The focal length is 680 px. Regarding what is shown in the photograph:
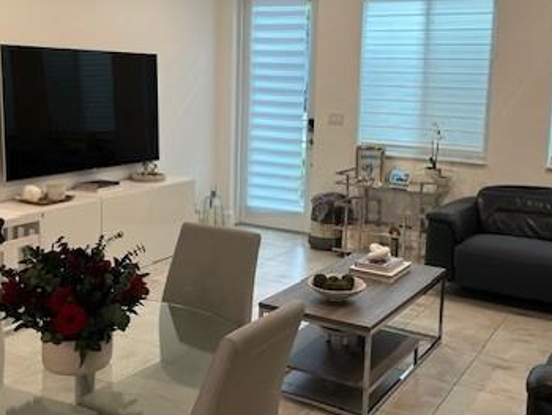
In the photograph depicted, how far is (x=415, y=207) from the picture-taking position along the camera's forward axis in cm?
597

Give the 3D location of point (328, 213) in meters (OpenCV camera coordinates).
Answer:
(0.48, 0.05, 6.14)

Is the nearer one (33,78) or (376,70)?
(33,78)

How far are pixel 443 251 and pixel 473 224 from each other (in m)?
0.43

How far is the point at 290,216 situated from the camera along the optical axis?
6811 mm

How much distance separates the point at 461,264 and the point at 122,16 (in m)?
3.28

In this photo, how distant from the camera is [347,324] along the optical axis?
3.17 meters

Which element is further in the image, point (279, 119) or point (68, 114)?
point (279, 119)

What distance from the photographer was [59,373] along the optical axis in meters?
2.11

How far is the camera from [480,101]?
18.3 ft

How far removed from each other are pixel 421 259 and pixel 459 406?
2.41 meters

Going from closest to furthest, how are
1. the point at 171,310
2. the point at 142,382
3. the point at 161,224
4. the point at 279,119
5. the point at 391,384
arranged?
1. the point at 142,382
2. the point at 171,310
3. the point at 391,384
4. the point at 161,224
5. the point at 279,119

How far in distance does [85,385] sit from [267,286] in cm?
309

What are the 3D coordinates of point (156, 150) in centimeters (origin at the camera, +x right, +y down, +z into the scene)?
(-103, -50, 588)

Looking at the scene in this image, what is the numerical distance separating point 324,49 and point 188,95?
1345mm

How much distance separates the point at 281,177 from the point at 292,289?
10.6 ft

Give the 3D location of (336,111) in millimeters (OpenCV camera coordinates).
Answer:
(562, -894, 6244)

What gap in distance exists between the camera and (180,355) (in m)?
2.39

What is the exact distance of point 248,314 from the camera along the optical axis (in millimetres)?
2857

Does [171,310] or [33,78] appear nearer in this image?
[171,310]

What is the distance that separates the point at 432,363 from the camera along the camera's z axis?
3895mm

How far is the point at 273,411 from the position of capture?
6.47 feet

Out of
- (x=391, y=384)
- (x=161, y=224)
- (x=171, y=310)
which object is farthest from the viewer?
(x=161, y=224)
